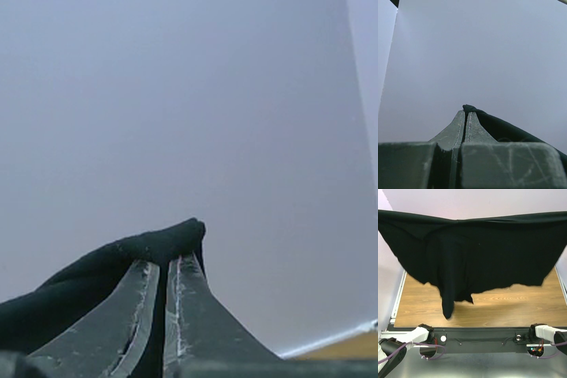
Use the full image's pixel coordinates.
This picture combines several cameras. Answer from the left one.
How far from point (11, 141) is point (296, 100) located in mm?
365

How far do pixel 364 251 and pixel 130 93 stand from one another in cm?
44.4

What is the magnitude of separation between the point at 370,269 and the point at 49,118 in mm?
544

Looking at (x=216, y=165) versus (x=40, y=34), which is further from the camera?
(x=216, y=165)

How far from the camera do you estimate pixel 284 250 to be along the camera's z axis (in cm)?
80.9

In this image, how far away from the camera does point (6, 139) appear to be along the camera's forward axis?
0.657m

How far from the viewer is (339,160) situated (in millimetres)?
755

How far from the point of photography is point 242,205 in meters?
0.760

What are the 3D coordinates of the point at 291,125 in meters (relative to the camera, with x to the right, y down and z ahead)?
(0.136, -0.085, 0.718)

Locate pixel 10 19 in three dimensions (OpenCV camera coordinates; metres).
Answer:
(-0.197, -0.187, 0.592)

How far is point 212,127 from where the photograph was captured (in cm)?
70.0

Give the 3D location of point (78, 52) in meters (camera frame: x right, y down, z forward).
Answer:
(-0.128, -0.158, 0.624)

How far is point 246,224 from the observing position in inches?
30.52

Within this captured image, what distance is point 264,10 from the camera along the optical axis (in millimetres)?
643

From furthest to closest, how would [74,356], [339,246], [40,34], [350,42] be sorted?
[339,246] > [350,42] > [40,34] > [74,356]

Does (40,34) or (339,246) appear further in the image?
(339,246)

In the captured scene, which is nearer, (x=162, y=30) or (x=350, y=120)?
(x=162, y=30)

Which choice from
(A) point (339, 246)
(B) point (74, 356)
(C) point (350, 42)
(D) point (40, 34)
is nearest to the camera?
(B) point (74, 356)

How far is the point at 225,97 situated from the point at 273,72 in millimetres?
67

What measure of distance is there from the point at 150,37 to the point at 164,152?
14.8cm

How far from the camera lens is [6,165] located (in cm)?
67.2

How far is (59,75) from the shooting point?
633 millimetres

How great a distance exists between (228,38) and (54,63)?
20.9cm
